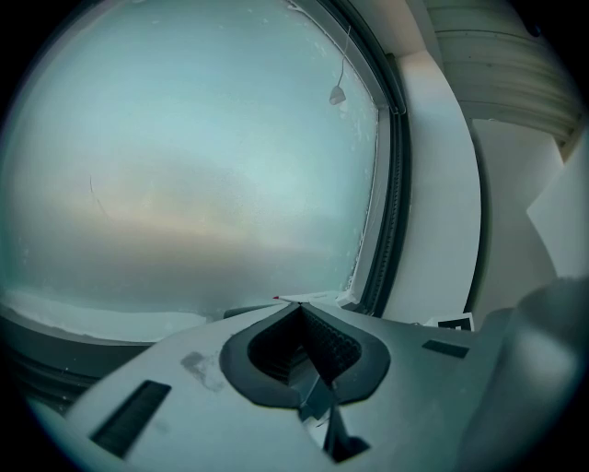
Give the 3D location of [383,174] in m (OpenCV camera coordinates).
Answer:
(0.282, -0.200, 0.394)

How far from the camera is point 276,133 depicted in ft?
0.540

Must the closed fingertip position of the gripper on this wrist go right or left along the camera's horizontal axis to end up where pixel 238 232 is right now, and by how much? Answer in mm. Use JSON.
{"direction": "left", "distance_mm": 77}

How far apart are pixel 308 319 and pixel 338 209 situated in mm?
248

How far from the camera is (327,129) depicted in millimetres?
230

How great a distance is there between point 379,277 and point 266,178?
0.399m

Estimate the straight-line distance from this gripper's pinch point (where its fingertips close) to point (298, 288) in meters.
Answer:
0.144

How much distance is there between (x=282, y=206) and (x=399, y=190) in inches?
15.79

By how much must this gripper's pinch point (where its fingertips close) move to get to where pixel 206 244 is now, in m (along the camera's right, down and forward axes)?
(-0.105, -0.044, 0.024)

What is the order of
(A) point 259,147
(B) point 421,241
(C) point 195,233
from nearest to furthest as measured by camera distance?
1. (C) point 195,233
2. (A) point 259,147
3. (B) point 421,241

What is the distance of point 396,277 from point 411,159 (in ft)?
1.414

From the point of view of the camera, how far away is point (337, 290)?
0.361 metres

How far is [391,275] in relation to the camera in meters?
0.381

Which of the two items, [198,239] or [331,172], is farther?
[331,172]

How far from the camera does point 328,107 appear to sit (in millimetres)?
222

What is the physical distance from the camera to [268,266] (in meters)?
0.195

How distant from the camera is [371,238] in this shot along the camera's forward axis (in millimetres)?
398

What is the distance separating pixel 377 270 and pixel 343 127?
0.392 m

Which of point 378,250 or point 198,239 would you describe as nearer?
point 198,239

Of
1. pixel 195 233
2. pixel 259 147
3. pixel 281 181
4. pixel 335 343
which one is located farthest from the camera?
pixel 281 181

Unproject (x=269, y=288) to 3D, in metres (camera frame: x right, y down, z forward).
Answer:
(-0.042, 0.079, 0.201)

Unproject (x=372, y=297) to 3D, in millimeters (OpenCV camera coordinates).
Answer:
(225, 185, 369)

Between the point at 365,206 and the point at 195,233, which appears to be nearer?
the point at 195,233

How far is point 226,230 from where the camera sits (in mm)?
147

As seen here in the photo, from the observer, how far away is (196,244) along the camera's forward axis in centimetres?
12.7

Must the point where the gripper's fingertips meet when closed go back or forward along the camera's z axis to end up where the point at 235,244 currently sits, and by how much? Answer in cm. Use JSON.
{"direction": "forward", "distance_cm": 4.7}

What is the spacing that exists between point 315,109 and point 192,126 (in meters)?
0.210
